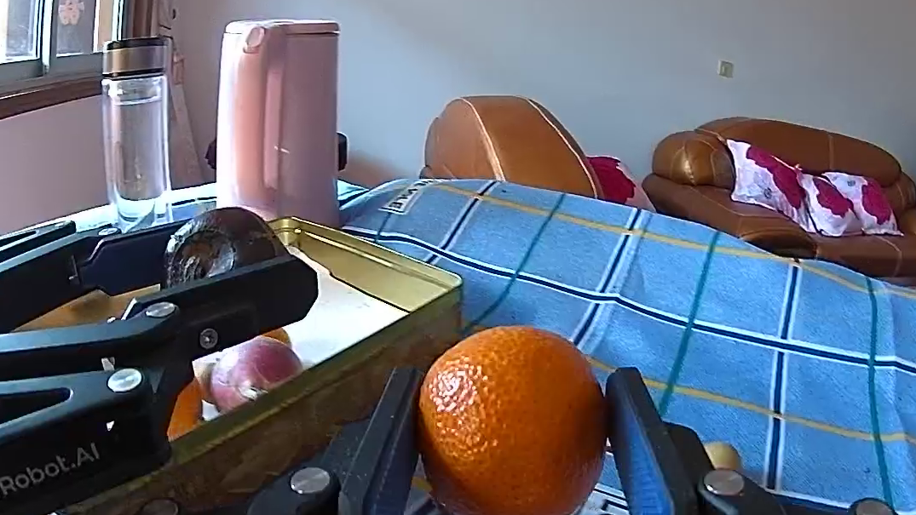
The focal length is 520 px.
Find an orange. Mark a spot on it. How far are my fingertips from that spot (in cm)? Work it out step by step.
Where the fingertips would meet: at (516, 389), depth ≈ 12.9 cm
Orange: at (513, 406), depth ≈ 9.5 cm
Forward = object depth − fingertip depth = 9.5 − 12.9 = -3.4 cm
Right of the fingertips ≈ -0.1 cm
Down from the fingertips ≈ -0.6 cm
Total distance = √(forward² + right² + down²) = √((-3.4)² + (-0.1)² + (-0.6)²) = 3.5 cm
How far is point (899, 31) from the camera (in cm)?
276.9
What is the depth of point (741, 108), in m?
2.772
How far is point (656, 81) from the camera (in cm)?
264.1
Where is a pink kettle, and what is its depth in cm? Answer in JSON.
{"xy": [276, 88], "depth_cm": 41.8}
